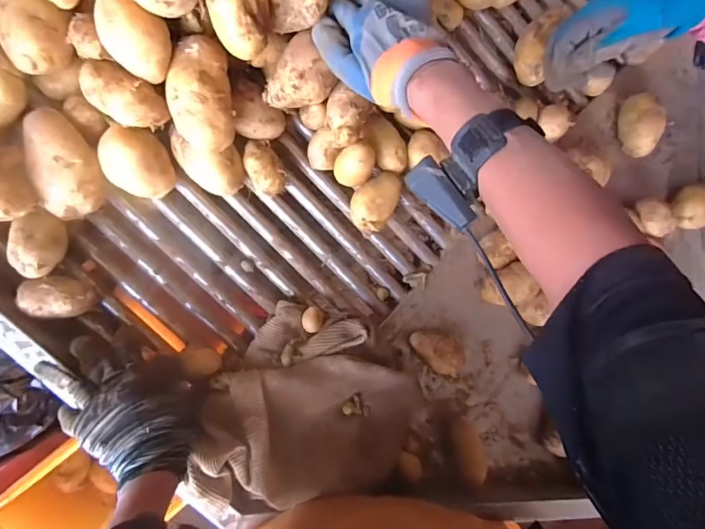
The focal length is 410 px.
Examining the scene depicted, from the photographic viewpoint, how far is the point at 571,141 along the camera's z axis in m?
0.58

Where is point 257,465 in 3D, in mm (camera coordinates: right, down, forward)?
(-102, 215, 438)

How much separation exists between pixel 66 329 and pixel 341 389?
1.006 ft

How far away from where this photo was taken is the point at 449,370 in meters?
0.51

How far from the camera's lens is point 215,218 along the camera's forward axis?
19.15 inches

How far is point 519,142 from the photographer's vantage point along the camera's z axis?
0.30 meters

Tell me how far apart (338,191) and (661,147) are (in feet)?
1.61

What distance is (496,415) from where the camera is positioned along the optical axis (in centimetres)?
57.2

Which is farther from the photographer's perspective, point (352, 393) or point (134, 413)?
point (352, 393)

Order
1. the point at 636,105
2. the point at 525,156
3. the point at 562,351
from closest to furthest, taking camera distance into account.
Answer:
the point at 562,351, the point at 525,156, the point at 636,105

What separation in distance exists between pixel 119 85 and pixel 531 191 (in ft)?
1.23

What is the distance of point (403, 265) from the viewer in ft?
1.75

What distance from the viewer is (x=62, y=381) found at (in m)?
0.40

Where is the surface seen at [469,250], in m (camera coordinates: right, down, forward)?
(0.154, -0.019, 0.540)

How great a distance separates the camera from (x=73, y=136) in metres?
0.41

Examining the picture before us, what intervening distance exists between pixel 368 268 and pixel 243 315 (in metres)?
0.17

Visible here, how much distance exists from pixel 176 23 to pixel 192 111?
88 mm

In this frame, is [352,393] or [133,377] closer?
[133,377]

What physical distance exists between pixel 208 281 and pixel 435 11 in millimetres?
434

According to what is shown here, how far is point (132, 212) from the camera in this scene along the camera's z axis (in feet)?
1.53

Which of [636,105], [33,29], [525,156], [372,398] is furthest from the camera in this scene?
[636,105]

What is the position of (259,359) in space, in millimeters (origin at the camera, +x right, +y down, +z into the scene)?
(-108, 111, 477)

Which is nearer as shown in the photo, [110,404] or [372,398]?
[110,404]
